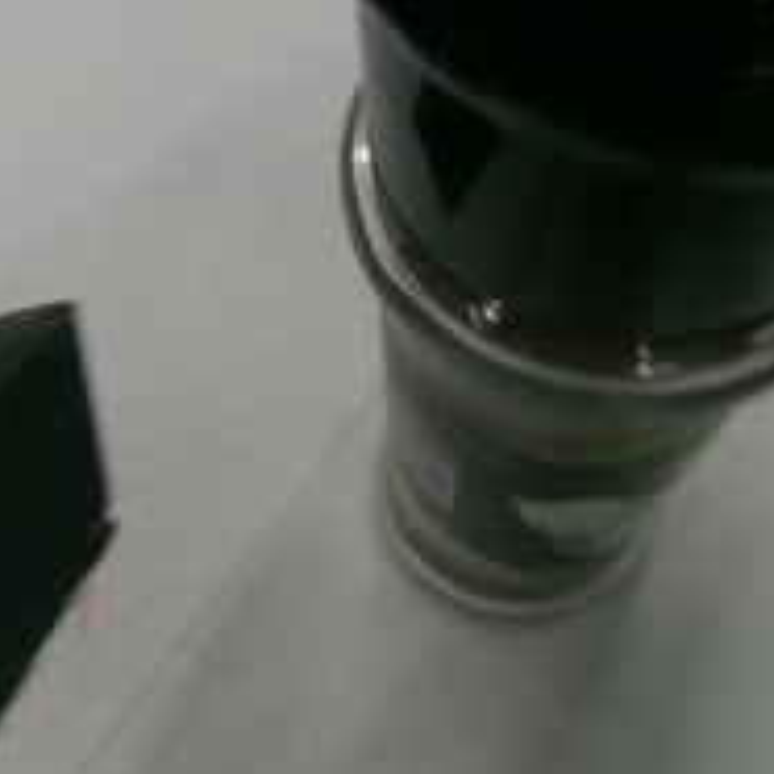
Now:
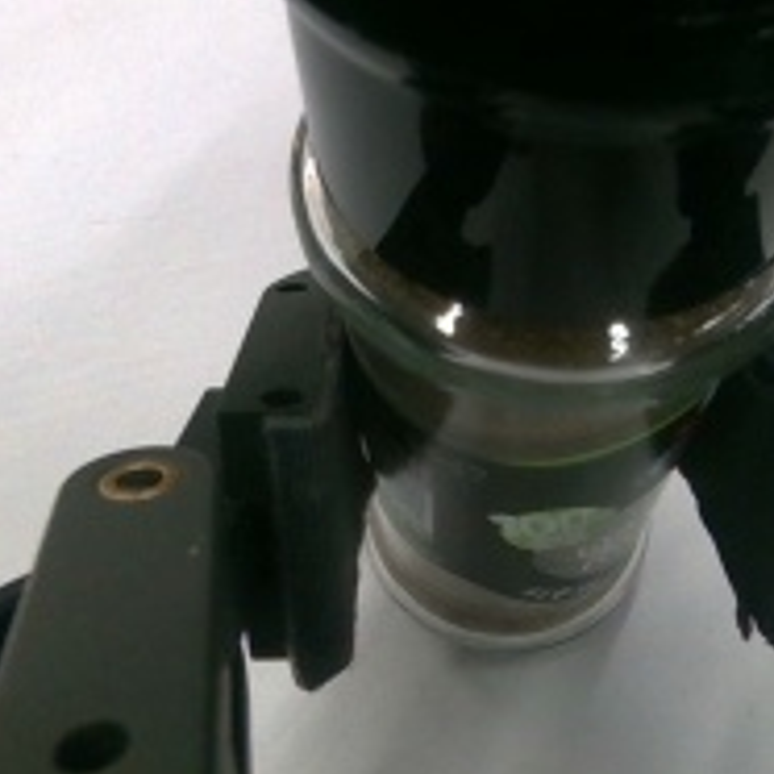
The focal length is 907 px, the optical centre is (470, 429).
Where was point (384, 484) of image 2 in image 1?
on the gripper
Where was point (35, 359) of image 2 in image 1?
out of view
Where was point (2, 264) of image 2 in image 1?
out of view
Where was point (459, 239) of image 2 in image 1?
on the gripper
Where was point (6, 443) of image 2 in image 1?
out of view
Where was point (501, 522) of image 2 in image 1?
on the gripper
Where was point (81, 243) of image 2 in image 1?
out of view
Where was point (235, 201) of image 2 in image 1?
out of view
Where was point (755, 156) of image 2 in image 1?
on the gripper
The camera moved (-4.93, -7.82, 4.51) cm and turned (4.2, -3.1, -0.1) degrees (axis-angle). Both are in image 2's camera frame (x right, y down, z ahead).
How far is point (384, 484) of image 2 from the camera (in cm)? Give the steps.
In image 1: it moves with the camera, so can't triangulate
Estimated depth ~ 9.3 cm
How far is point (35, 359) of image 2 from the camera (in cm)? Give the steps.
In image 1: out of view, so can't triangulate
Estimated depth ~ 15.1 cm
